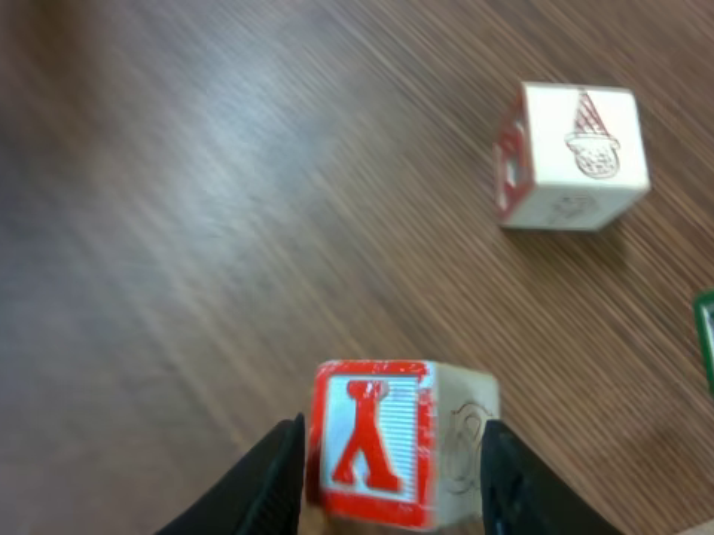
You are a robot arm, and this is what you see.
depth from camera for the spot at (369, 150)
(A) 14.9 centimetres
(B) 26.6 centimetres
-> A
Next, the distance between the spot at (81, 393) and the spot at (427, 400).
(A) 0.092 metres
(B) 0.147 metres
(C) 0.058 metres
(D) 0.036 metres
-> A
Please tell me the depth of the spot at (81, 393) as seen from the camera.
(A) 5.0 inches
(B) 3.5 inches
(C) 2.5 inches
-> A
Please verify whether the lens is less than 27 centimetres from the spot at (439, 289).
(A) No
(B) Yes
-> B
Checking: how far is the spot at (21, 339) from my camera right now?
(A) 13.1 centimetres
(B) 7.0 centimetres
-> A
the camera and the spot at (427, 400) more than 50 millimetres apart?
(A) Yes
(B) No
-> A
